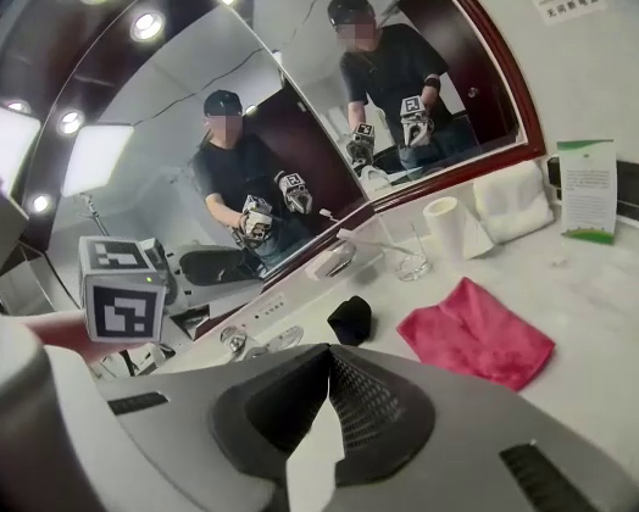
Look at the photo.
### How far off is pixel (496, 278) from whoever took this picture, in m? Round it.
0.21 meters

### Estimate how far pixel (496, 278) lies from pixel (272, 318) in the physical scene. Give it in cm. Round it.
51 centimeters

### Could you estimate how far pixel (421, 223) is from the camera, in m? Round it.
0.37 meters

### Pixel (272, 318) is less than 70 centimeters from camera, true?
yes

